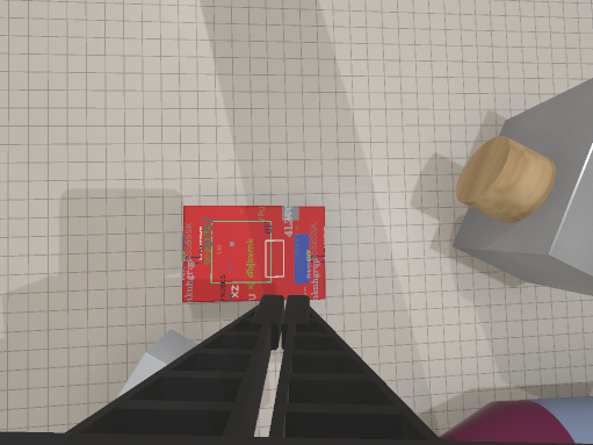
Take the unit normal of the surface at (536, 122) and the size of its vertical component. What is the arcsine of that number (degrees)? 0
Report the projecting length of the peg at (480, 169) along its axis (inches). 1
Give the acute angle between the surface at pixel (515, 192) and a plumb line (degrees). 59
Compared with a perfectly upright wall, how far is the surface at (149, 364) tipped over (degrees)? 89
